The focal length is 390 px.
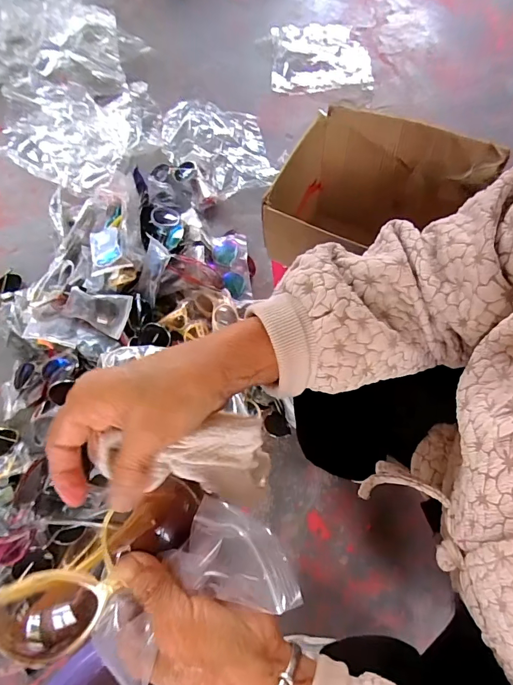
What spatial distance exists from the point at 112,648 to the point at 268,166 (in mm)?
1059

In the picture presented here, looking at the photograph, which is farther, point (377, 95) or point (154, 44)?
point (154, 44)

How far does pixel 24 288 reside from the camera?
946 millimetres

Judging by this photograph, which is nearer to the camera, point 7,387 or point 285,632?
point 285,632

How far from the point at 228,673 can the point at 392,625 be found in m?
0.530

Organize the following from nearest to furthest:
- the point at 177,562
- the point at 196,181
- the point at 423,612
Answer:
the point at 177,562 < the point at 423,612 < the point at 196,181

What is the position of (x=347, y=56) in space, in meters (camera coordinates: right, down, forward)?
(0.302, -0.894, 1.273)

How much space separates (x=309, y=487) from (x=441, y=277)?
53.0cm

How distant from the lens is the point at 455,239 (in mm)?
266

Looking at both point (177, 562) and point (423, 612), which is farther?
point (423, 612)

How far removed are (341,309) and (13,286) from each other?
36.65 inches

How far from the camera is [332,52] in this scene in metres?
1.266

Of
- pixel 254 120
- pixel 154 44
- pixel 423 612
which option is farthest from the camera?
pixel 154 44

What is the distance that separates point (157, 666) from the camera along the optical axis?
0.212 meters

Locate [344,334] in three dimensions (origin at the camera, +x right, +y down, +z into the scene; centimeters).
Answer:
(6.0, -0.4, 25.4)

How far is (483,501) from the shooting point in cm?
19.8

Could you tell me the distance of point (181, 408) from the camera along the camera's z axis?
23.4 cm

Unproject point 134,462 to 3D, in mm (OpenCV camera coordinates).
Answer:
(-67, 69, 233)

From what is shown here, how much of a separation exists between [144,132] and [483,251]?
1.123m

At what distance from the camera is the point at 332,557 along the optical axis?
63.8 cm

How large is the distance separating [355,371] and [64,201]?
3.204ft

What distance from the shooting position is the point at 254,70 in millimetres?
1279

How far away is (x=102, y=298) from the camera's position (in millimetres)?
807
